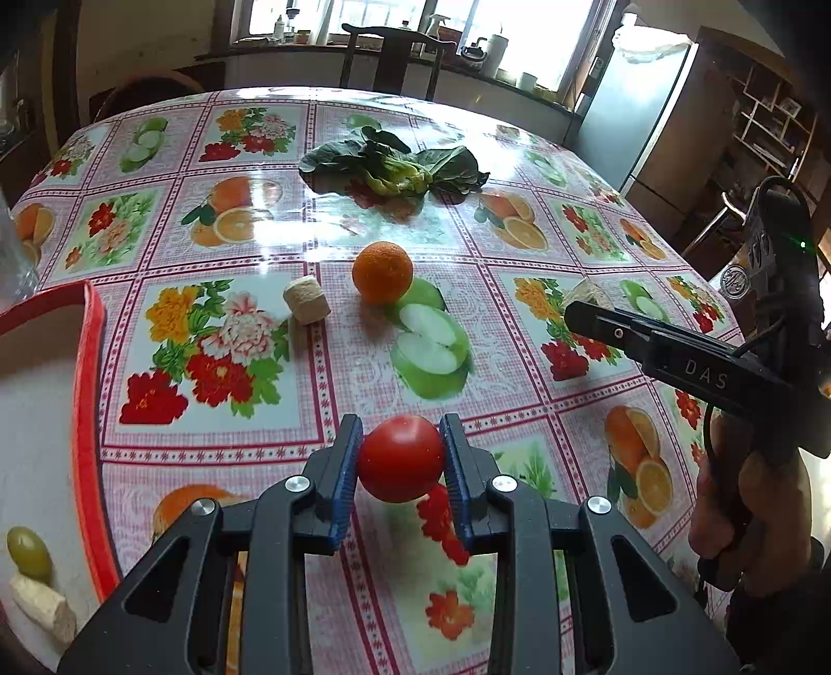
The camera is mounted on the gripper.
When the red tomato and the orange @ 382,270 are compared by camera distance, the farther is the orange.
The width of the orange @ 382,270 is 3 cm.
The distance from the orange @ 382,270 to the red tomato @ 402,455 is 10 cm.
